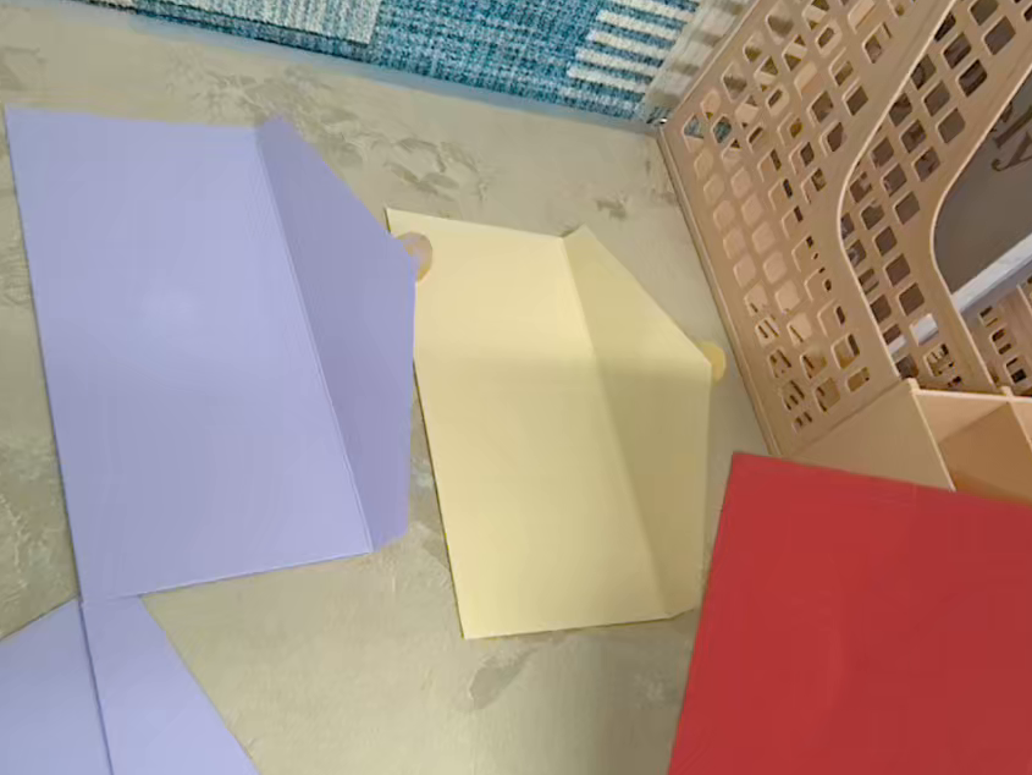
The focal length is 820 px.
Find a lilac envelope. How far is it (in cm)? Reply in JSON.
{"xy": [219, 276], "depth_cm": 36.8}
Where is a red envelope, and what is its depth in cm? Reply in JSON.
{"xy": [967, 760], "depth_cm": 21.3}
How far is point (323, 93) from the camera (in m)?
0.442
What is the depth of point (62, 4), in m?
0.398
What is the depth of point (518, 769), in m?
0.329
